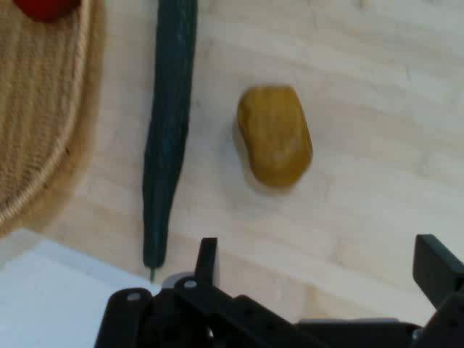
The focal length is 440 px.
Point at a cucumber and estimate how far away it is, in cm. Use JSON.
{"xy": [168, 123], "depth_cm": 38.3}
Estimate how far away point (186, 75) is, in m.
0.40
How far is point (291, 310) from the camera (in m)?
0.37
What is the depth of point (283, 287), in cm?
37.8
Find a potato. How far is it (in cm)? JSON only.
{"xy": [275, 134], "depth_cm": 35.5}
